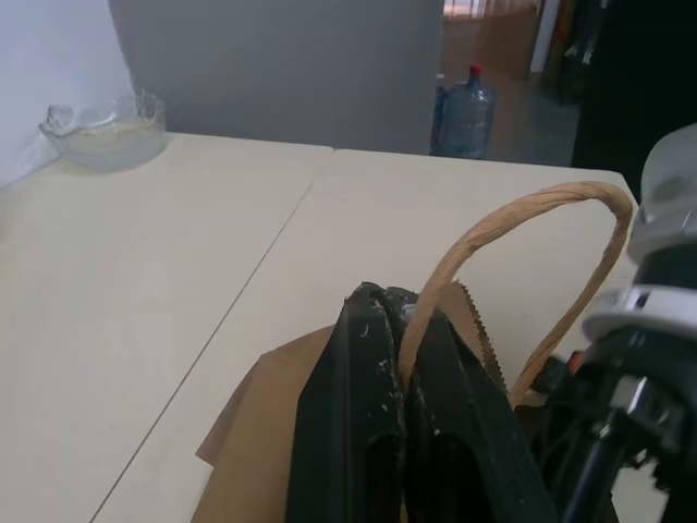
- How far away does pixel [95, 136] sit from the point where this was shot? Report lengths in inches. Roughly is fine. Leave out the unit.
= 22
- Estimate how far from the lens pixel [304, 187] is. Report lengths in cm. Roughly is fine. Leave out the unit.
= 55
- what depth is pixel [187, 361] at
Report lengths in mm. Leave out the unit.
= 334
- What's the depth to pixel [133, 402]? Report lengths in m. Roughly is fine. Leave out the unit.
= 0.30
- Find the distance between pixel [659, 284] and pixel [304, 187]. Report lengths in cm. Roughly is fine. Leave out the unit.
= 45
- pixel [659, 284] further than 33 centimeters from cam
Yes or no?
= No.
